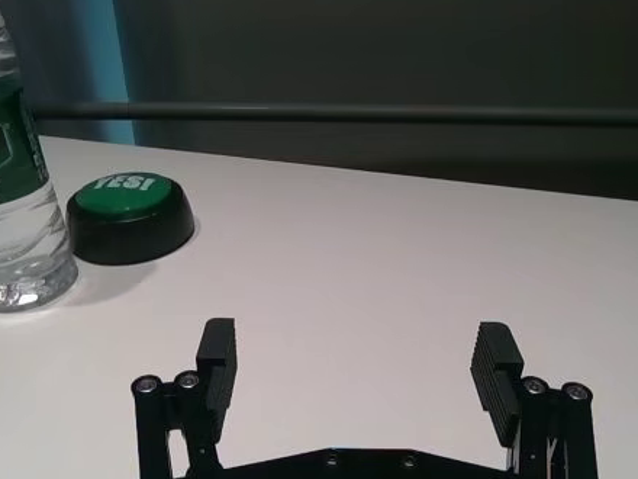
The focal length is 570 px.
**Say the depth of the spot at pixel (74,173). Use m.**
0.491 m

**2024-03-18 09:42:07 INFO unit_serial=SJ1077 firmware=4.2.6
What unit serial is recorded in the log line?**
The unit serial recorded in the log line is SJ1077.

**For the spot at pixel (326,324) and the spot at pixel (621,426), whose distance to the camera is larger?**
the spot at pixel (326,324)

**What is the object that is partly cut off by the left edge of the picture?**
It is a clear plastic bottle with a green label.

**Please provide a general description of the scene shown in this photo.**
The photo shows a pale, flat surface with a clear plastic bottle bearing a green label at the left edge and a black-based push button with a green top beside it. The two black jaws of a gripper are visible in the foreground, open and empty. Behind the surface, a dark horizontal bar runs in front of a dark background with a blue vertical strip at the left.

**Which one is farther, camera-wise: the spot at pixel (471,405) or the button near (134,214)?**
the button near (134,214)

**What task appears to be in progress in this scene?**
The task is not evident, as the gripper is open and holding nothing above a mostly clear surface.

